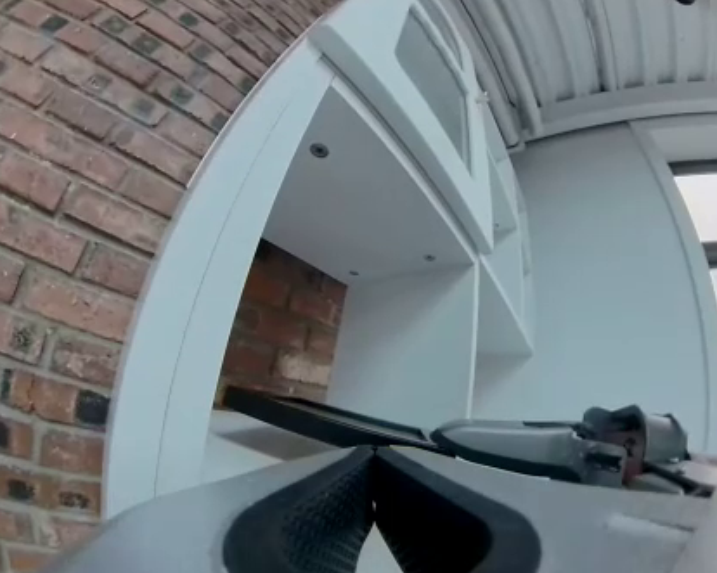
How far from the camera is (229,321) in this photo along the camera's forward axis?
0.09 meters

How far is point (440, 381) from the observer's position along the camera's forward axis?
27.8 cm

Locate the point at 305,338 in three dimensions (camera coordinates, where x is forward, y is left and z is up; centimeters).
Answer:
(47.1, 9.8, -9.5)

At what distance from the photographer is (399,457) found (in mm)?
86

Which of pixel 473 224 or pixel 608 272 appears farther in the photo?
pixel 608 272

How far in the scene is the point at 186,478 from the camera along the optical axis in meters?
0.07

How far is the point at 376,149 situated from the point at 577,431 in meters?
0.24

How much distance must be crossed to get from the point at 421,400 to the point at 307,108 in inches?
11.68

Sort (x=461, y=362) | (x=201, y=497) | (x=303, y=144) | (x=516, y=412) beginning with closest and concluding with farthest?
(x=201, y=497) → (x=303, y=144) → (x=461, y=362) → (x=516, y=412)

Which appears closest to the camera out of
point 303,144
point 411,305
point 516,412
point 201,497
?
point 201,497

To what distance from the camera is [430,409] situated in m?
0.27

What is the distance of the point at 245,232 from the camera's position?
102mm

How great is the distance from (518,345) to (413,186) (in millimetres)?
696

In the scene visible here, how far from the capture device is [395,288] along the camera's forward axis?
0.38 meters

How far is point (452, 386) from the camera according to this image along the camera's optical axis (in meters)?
0.27

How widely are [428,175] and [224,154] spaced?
18.2 centimetres

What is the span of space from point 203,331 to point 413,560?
0.11 meters

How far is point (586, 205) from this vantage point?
106.6cm

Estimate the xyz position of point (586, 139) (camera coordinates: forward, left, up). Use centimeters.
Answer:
(118.7, -134.9, 95.0)

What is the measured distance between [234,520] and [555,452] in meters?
0.16

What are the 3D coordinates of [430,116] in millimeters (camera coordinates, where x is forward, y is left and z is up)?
(216, -62, 156)

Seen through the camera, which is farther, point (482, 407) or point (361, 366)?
point (482, 407)
